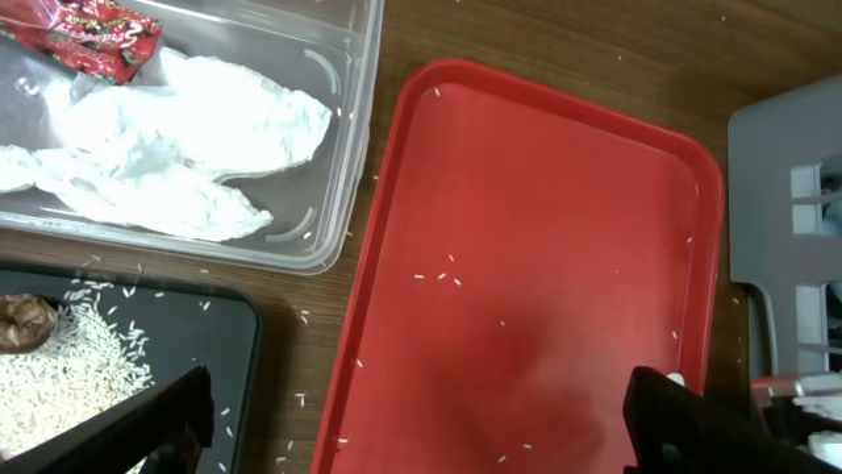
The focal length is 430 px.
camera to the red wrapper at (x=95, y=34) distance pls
275 mm.
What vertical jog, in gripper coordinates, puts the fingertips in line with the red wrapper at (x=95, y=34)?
Up: 70 mm.
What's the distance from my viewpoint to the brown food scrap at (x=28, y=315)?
254 mm.
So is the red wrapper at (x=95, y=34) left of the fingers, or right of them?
Left.
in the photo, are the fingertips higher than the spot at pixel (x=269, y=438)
Yes.
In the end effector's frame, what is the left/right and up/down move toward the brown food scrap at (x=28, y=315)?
Left: 236 mm; down: 81 mm.
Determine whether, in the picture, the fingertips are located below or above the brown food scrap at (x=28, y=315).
Below.
